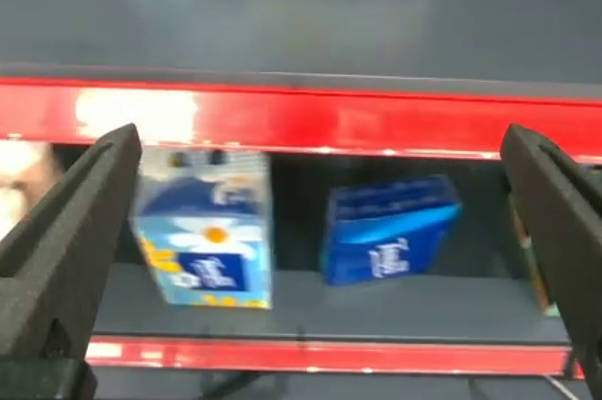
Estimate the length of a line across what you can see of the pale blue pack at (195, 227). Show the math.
Real size ≈ 13.7 cm
Edge pixels: (134, 226), (269, 229)
Size in the image = √((269 - 134)² + (229 - 226)²) = 135 px
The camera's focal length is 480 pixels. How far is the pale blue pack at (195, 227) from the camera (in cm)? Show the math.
Distance from the camera = focal length × real size / size in the image = 480 × 13.7 / 135 = 48.7 cm
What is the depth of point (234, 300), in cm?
59.1
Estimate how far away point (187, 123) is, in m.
0.282
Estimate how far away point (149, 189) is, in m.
0.487
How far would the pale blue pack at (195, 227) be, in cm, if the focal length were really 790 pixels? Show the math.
Distance from the camera = focal length × real size / size in the image = 790 × 13.7 / 135 = 80.2 cm
